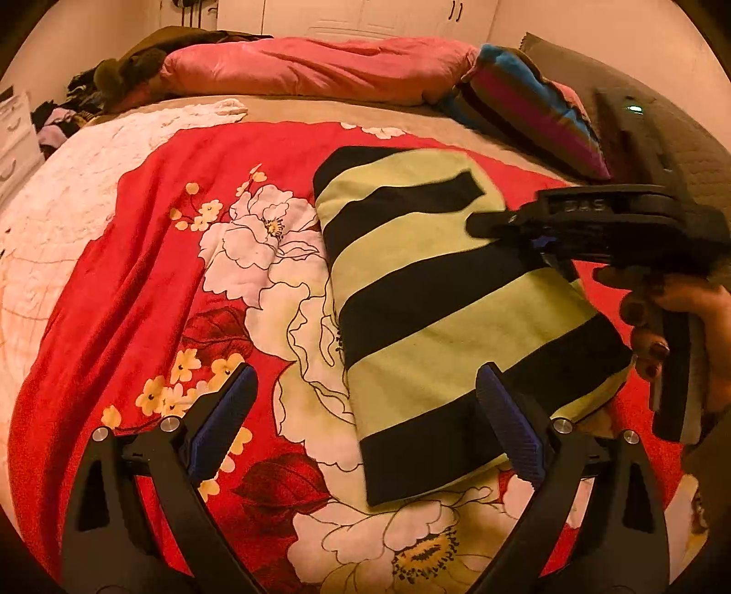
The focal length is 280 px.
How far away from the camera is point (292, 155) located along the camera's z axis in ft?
1.074

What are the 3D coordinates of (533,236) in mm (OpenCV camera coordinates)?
(109, -35, 156)

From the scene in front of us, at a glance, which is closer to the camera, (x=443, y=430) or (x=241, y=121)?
(x=443, y=430)

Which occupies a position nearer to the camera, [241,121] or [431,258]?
[431,258]

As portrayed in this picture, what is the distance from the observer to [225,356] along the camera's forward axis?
0.562 feet

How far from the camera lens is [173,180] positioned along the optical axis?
0.838 feet

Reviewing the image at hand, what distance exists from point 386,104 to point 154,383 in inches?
30.13

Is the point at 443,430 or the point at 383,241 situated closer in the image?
the point at 443,430

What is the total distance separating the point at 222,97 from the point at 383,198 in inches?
26.97

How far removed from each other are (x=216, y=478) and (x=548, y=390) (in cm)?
20.1

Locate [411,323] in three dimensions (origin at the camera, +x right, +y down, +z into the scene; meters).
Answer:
(0.027, 0.019, 0.159)

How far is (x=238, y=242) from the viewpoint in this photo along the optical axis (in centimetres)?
23.3

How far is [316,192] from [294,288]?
0.101 meters

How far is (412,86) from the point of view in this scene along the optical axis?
0.582 metres

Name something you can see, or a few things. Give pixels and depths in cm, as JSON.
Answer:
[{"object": "red floral bedspread", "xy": [150, 256], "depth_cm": 19.9}]

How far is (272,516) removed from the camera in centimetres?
11.4

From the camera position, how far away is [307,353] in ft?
0.617

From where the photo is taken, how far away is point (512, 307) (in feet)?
0.493
